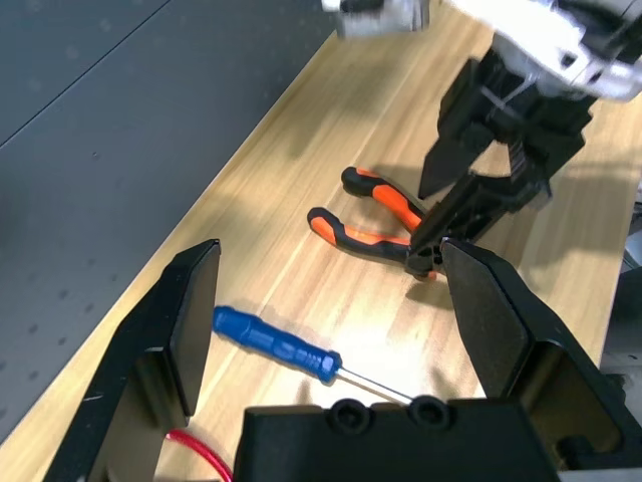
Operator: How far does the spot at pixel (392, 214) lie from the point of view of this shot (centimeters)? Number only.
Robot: 30.1
